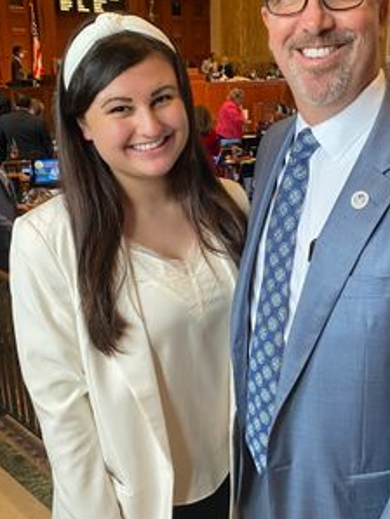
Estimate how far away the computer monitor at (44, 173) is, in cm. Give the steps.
Opposite edges: (47, 159), (47, 187)
True size ≈ 26.4 cm
Size in pixels = 187 - 159 = 28 px
Focal length ≈ 620 px
Distance = focal length * true size / size in pixels = 620 * 26.4 / 28 = 584.6 cm
